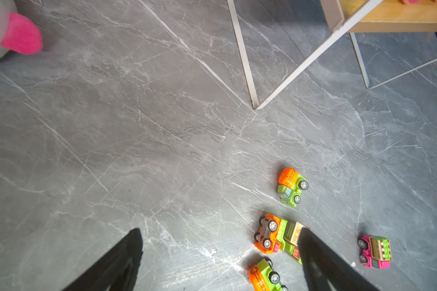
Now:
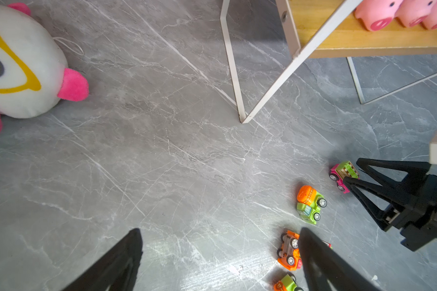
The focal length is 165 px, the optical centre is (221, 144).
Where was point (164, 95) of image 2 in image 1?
[138, 61]
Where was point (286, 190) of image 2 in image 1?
[267, 172]
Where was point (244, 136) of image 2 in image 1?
[225, 113]
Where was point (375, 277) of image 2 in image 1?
[353, 264]
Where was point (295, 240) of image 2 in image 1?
[273, 223]
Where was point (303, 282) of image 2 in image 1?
[281, 267]
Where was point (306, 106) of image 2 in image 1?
[293, 87]
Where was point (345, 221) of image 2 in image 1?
[327, 207]
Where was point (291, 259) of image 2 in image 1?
[267, 242]
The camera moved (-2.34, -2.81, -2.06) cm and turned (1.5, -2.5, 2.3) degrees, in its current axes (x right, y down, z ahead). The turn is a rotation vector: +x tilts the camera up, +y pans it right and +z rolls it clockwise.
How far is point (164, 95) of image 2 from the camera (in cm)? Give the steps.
Match in image 1: (138, 61)
Lens distortion: small, but non-square pixels can throw off triangulation
Depth ≈ 27.0 cm
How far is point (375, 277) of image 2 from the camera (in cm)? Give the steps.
Match in image 1: (353, 264)
Lens distortion: small, but non-square pixels can throw off triangulation
Depth ≈ 28.8 cm
